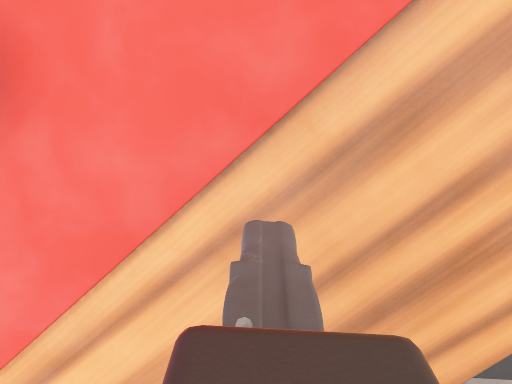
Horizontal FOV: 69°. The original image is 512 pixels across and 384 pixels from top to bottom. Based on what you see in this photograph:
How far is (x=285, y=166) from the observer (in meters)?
0.230

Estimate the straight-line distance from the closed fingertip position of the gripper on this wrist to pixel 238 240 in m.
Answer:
0.082

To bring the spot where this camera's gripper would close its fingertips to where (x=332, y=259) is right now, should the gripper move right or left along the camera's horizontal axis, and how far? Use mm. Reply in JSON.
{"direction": "right", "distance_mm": 46}

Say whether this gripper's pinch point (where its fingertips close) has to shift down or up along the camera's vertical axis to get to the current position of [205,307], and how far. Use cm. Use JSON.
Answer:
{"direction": "down", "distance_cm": 6.0}

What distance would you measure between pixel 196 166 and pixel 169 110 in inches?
1.40

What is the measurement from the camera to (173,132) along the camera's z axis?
21.8cm

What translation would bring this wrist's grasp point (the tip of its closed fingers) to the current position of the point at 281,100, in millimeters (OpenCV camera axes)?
(9, -72, 44)

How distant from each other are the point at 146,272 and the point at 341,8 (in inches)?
7.90

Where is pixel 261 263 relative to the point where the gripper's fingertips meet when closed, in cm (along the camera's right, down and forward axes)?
(-0.3, 0.4, -4.0)

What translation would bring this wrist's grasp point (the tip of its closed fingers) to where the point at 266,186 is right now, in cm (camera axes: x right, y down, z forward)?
(0.1, -2.4, 6.7)

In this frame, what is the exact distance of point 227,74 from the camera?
0.679ft

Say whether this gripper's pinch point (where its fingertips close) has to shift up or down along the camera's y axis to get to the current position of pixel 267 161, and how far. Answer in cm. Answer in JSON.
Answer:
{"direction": "up", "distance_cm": 3.9}

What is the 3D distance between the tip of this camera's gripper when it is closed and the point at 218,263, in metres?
0.094

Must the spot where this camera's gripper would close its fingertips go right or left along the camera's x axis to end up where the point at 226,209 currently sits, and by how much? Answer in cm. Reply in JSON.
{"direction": "left", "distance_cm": 2.4}

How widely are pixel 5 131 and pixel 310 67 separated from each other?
180 mm

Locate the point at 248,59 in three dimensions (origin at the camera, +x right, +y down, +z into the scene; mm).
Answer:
(-4, -72, 204)

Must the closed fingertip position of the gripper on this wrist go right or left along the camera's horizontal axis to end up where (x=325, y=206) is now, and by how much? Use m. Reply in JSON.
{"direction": "right", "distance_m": 0.039}

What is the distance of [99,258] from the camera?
24.4 cm

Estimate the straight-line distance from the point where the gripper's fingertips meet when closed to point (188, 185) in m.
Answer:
0.080

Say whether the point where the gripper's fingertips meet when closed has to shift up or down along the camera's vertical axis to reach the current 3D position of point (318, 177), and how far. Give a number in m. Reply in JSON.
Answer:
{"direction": "up", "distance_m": 0.029}
